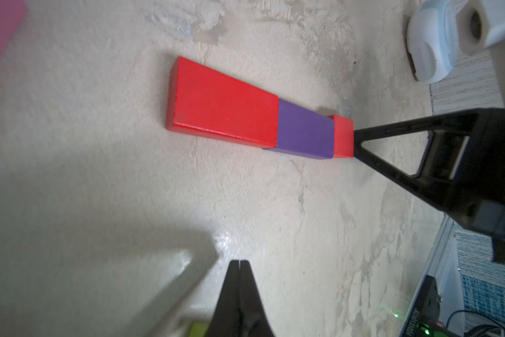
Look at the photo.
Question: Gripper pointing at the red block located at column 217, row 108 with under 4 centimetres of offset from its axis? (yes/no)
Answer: No

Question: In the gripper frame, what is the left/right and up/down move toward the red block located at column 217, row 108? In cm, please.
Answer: 1.2 to the left, then 6.9 up

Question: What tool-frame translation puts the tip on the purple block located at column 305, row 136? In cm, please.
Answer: 4.3 to the right, then 4.6 up, then 5.9 forward

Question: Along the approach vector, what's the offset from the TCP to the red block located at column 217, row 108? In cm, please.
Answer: 3.1

